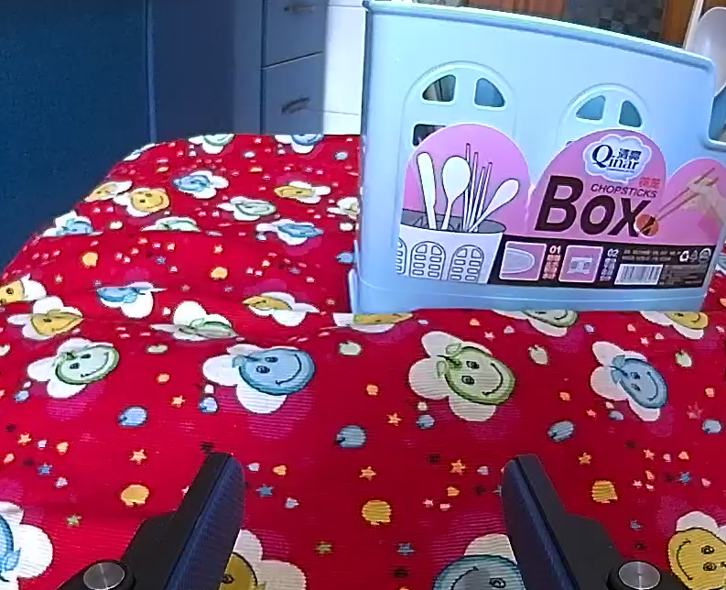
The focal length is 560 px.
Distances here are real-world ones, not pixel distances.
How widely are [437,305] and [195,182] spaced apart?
222 mm

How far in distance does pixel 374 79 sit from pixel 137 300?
0.491 ft

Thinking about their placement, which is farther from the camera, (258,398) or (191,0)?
(191,0)

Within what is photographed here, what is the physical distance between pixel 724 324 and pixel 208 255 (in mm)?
269

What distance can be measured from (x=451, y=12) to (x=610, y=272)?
0.134 metres

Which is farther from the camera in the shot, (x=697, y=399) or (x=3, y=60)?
(x=3, y=60)

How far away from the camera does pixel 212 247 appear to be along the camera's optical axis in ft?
0.978

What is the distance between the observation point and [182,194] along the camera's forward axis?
377mm

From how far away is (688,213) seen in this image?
0.230 metres

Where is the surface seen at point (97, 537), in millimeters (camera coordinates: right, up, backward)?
(-77, -69, -139)

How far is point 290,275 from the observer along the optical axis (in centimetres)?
28.9

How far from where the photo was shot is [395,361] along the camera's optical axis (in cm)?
20.6

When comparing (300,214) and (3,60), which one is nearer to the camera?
(300,214)

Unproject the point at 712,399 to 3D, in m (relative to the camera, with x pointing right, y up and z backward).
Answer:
(0.150, -0.044, -0.207)

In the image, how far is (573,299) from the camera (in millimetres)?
247

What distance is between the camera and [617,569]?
0.074m

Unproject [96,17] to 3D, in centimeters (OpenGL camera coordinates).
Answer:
(-32.7, 34.2, -58.0)

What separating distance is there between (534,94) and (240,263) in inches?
6.70

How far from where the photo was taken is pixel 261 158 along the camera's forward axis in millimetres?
429

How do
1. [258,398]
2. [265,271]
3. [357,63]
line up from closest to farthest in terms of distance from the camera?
[258,398], [265,271], [357,63]

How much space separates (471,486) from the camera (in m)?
0.170

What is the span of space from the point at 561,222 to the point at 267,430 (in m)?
0.144

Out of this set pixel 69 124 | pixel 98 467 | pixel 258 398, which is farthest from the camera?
pixel 69 124
